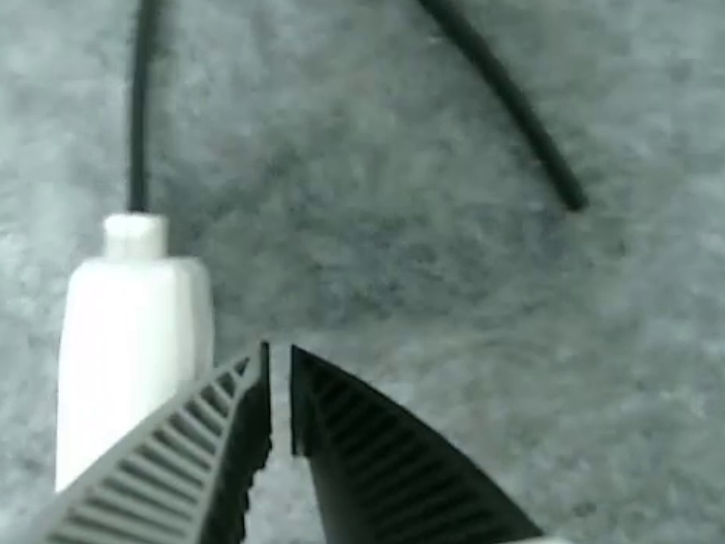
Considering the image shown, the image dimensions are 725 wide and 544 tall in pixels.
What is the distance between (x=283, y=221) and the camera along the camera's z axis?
0.120 m

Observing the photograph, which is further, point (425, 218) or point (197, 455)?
point (425, 218)

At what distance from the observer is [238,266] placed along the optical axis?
121 millimetres

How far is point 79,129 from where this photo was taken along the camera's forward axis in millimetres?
116

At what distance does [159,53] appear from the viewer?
0.369 ft

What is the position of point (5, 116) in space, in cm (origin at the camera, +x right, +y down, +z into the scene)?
(-6.0, -2.6, 11.5)

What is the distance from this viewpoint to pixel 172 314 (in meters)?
0.112

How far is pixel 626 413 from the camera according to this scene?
12.7 centimetres

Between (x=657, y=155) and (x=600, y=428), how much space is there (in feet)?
0.160

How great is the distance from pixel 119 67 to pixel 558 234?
78 millimetres

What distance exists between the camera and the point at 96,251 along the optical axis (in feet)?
0.397

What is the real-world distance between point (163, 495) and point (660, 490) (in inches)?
3.58

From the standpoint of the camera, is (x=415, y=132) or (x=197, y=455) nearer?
(x=197, y=455)

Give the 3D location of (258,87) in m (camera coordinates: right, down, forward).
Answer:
(-0.017, -0.030, 0.114)

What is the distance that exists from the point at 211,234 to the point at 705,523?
0.104 metres

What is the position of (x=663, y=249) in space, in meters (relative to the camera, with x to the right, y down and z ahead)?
(0.050, -0.004, 0.119)

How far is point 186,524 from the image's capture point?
82 mm

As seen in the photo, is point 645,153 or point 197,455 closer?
point 197,455

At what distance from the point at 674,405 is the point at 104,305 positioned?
0.322 ft

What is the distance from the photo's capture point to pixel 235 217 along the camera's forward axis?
0.119 metres
